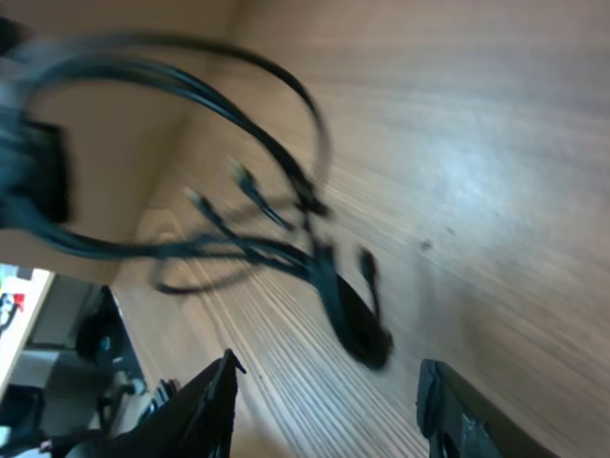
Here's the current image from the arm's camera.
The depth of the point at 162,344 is 69 cm.
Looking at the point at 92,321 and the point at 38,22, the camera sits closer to the point at 38,22.
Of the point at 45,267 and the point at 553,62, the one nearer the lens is the point at 553,62.
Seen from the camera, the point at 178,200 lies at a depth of 79 cm.
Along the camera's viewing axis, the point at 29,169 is 19 cm out.
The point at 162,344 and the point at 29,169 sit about 55 cm from each other.
